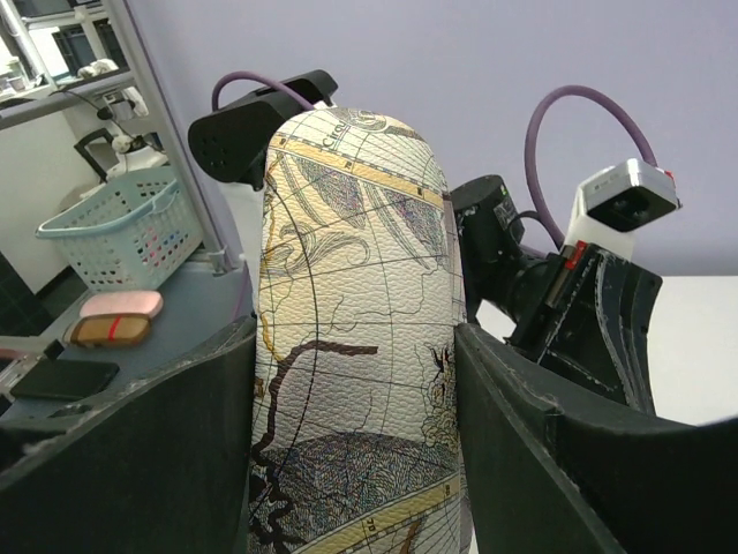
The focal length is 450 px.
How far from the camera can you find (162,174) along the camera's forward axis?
1039mm

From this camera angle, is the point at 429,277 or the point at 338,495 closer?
the point at 338,495

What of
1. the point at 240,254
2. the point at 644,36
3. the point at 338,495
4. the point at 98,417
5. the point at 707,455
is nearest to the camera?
the point at 707,455

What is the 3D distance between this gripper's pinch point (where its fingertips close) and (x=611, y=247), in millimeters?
235

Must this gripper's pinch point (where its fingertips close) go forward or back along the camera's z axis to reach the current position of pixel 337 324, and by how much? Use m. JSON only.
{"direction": "back", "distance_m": 0.021}

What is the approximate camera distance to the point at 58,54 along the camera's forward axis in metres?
2.253

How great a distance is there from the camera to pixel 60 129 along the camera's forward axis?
228.3 centimetres

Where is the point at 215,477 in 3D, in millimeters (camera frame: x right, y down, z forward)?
(-33, 44, 98)

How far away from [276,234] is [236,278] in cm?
79.6

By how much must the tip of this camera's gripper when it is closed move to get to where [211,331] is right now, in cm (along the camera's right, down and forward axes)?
(-26.5, 8.3, 63.3)

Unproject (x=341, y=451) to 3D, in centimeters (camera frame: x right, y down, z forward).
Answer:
(-0.6, 4.8, 12.1)

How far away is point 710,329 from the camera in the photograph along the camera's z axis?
0.635 metres

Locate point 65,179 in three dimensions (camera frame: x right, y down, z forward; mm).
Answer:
(-1542, -480, 2295)

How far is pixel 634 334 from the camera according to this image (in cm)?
28.2

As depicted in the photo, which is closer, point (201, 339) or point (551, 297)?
point (551, 297)

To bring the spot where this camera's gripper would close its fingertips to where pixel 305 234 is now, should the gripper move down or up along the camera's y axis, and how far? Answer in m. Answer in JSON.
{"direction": "up", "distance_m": 0.030}

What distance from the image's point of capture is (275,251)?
0.132m

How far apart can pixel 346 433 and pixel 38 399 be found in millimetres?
795

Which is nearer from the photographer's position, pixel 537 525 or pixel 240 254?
pixel 537 525

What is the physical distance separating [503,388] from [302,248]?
68 millimetres

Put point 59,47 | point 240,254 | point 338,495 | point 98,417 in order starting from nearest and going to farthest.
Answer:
point 98,417 < point 338,495 < point 240,254 < point 59,47

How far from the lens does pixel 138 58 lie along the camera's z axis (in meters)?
0.685

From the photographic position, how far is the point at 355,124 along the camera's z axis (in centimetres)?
15.0

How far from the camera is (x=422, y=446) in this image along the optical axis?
0.125 metres

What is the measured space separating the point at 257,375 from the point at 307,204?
0.170ft

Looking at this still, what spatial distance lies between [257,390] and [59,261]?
258.1 centimetres
